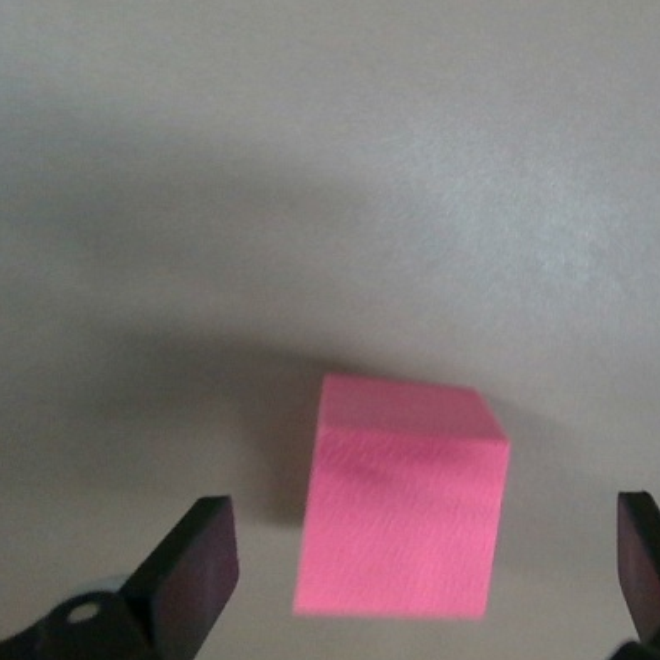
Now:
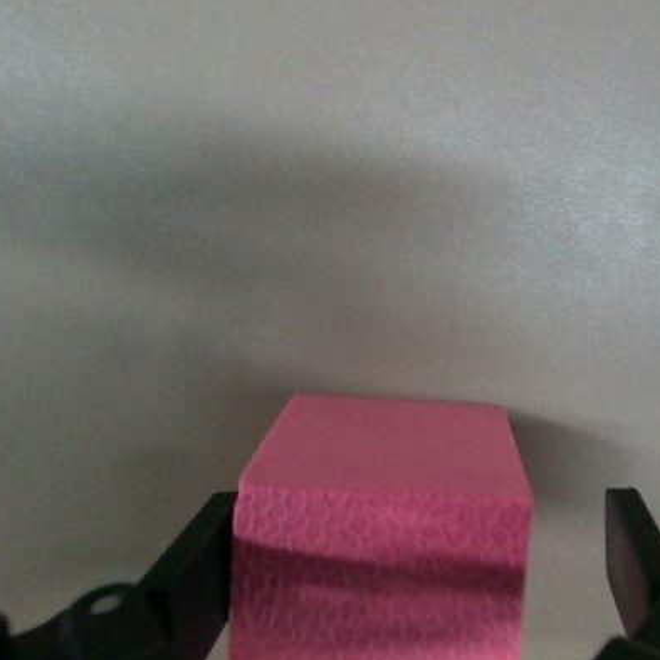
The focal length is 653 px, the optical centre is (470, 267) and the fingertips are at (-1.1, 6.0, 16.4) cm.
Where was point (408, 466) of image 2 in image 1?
[425, 422]
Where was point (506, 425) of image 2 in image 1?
[486, 404]
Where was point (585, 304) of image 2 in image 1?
[543, 320]
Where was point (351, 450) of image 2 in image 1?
[384, 411]
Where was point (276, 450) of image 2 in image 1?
[336, 408]
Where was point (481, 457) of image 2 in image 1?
[473, 421]
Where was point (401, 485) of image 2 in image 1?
[425, 433]
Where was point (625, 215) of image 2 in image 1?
[576, 258]
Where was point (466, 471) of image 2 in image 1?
[466, 428]
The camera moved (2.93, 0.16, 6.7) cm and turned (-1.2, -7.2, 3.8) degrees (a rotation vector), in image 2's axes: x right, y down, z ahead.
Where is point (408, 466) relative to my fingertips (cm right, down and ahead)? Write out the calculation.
Match in image 1: (425, 422)
Lens distortion: small
With the camera's turn undone = (425, 422) rotated by (1.2, 7.2, -3.8) degrees = (517, 408)
Shift in x = 517 - 408 = 109 px
Pixels from centre = 517 - 470 = 47 px
Depth = (focal length * move right - pixels from centre * move ahead) / shift = (653 * 2.93 - 47 * 6.7) / 109 = (1913.29 - 314.9) / 109 = 1598.39 / 109 = 14.7 cm
Right of the camera = (x - centre x) * depth / focal length = (408 - 470) * 14.7 / 653 = -1.4 cm
Down from the camera = (y - centre y) * depth / focal length = (466 - 267) * 14.7 / 653 = 4.5 cm
Offset = (right, down, depth) - fingertips = (-1.4, 4.5, 14.7) - (-1.1, 6.0, 16.4) = (-0.3, -1.5, -1.7) cm
If I closed now, would that point be between the fingertips? maybe
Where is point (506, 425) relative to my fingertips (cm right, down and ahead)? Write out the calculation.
Match in image 1: (486, 404)
Lens distortion: small
With the camera's turn undone = (486, 404) rotated by (1.2, 7.2, -3.8) degrees = (577, 387)
Shift in x = 577 - 506 = 71 px
Pixels from centre = 577 - 470 = 107 px
Depth = (focal length * move right - pixels from centre * move ahead) / shift = (653 * 2.93 - 107 * 6.7) / 71 = (1913.29 - 716.9) / 71 = 1196.39 / 71 = 16.9 cm
Right of the camera = (x - centre x) * depth / focal length = (506 - 470) * 16.9 / 653 = 0.9 cm
Down from the camera = (y - centre y) * depth / focal length = (425 - 267) * 16.9 / 653 = 4.1 cm
Offset = (right, down, depth) - fingertips = (0.9, 4.1, 16.9) - (-1.1, 6.0, 16.4) = (2.0, -1.9, 0.5) cm
If I closed now, would that point be between the fingertips? no
